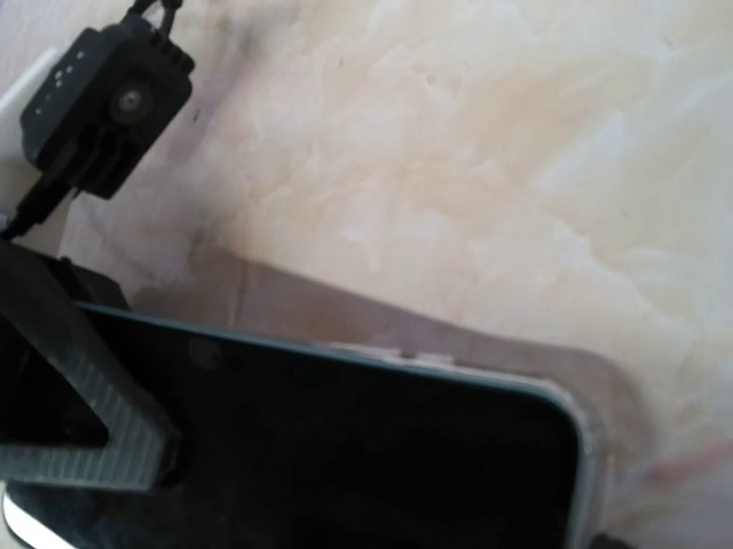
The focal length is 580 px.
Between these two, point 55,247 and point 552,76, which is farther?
point 55,247

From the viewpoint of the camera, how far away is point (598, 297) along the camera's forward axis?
0.107 meters

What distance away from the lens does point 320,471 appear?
0.113 meters

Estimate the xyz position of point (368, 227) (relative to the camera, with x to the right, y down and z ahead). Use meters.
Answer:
(0.002, -0.012, 0.148)

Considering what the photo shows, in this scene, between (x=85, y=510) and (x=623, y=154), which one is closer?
(x=623, y=154)

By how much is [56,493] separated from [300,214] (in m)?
0.101

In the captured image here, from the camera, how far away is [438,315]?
0.130 metres

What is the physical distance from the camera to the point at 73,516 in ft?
0.440

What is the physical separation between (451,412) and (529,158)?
57mm

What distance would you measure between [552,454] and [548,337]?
25mm

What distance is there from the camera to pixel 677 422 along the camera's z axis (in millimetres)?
93

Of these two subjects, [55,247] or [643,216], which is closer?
[643,216]

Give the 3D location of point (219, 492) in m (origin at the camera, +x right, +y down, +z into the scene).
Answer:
(-0.031, 0.048, 0.121)

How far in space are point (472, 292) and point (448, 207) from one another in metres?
0.022

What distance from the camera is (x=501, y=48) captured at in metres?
0.134

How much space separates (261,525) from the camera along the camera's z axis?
0.380 ft

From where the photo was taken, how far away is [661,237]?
4.01 inches

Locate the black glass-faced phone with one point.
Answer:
(344,456)
